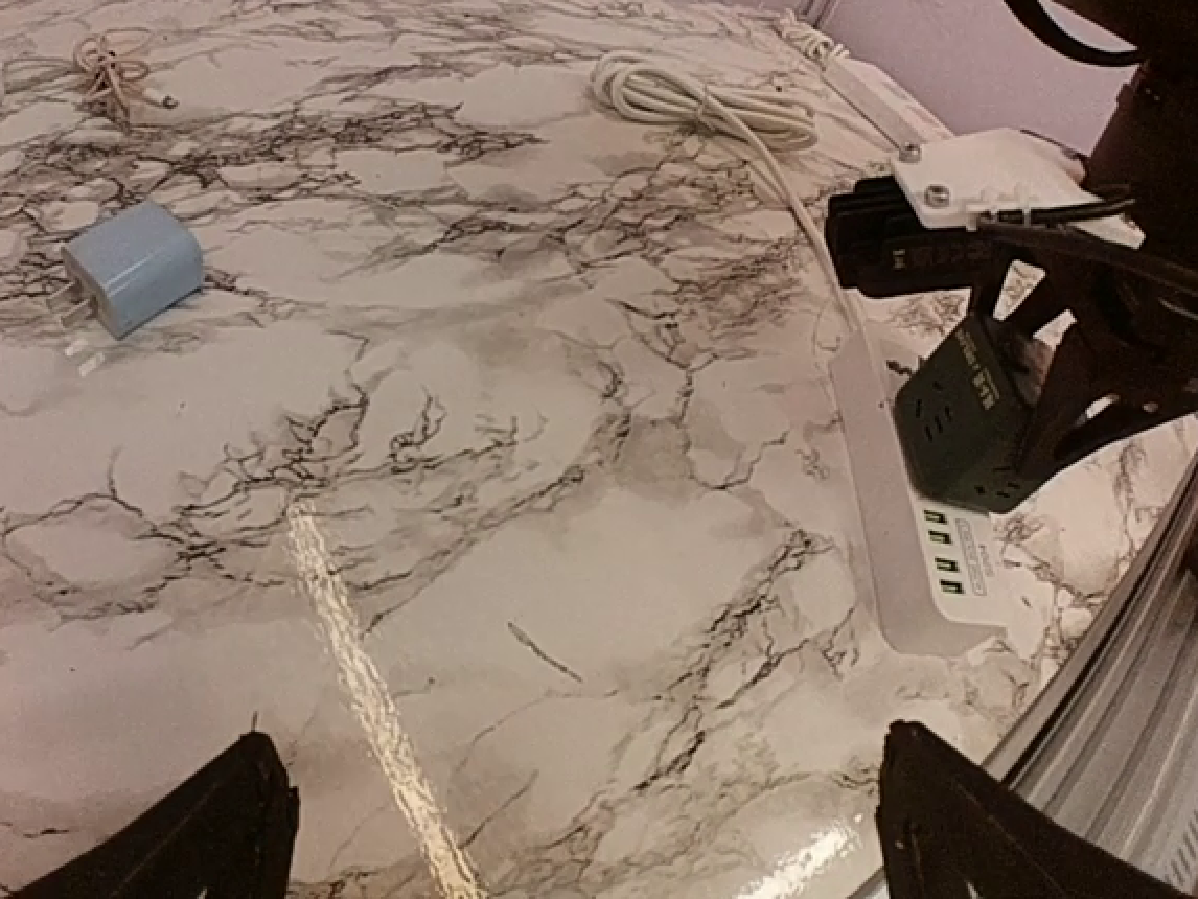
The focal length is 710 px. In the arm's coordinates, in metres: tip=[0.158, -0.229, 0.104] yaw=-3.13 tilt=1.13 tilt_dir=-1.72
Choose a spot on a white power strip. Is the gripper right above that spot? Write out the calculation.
White power strip: at (929, 548)
Spot straight below the gripper: (468, 830)
Offset right in the image ≈ 0.161 m
Offset up in the image ≈ 0.094 m
Image right, in the arm's axes = (cos(yaw), sin(yaw)) = (cos(-3.13), sin(-3.13)) = (-1.000, -0.012)
Image up, in the arm's axes = (-sin(yaw), cos(yaw)) = (0.012, -1.000)
Move = offset right · image right + offset up · image up = 0.161 · (-1.000, -0.012) + 0.094 · (0.012, -1.000) = (-0.160, -0.096) m
New position = tip + move = (0.158, -0.229) + (-0.160, -0.096) = (-0.002, -0.325) m
Length of the move = √((-0.160)² + (-0.096)²) = 0.187 m
Lined up (within 0.02 m)? 0.187 ≥ 0.02, so no
